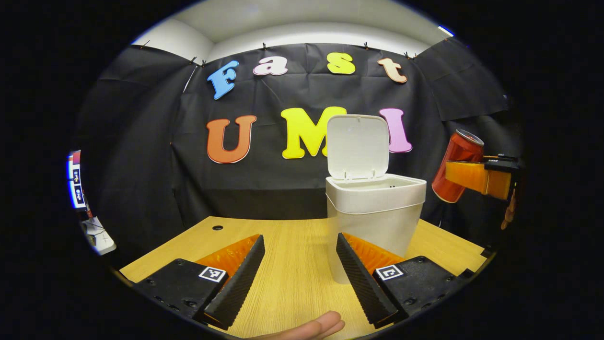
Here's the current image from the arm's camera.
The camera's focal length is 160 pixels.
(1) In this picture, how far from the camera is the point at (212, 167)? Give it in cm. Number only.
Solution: 71.3
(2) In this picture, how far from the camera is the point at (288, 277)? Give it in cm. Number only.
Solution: 30.1
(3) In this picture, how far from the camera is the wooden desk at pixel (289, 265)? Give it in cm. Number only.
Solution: 35.7
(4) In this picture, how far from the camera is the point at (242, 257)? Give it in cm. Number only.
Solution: 9.2
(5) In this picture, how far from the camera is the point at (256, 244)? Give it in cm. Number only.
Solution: 11.6
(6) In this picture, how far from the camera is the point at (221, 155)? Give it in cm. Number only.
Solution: 71.9
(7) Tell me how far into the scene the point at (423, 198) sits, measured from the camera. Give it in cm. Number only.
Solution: 21.5
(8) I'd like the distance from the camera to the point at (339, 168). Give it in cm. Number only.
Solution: 39.6
